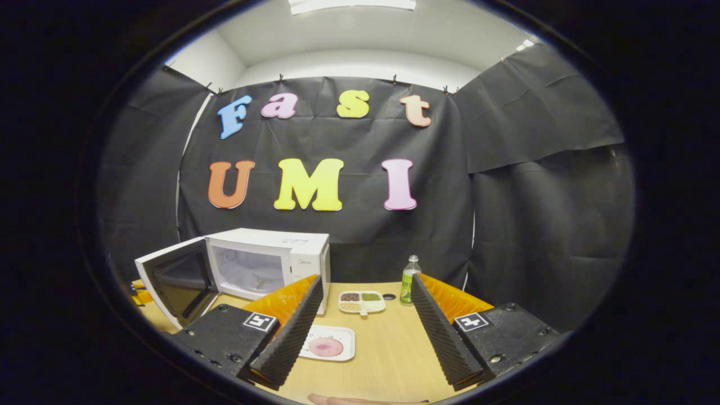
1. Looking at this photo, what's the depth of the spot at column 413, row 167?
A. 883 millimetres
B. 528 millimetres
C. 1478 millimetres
A
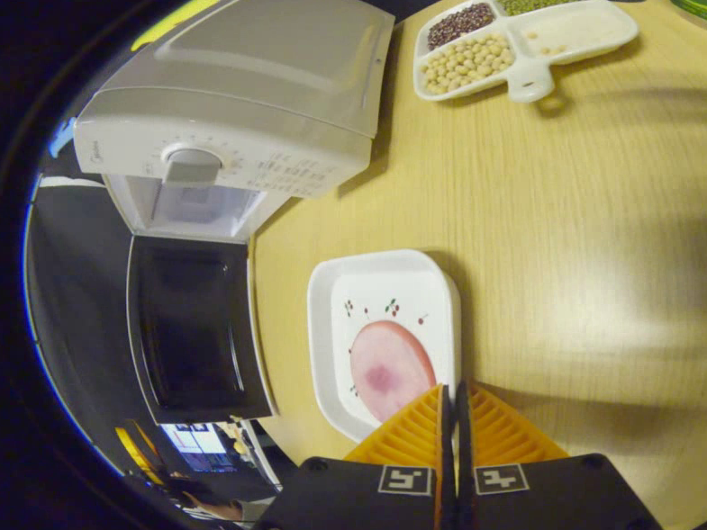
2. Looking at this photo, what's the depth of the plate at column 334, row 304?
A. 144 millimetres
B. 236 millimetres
B
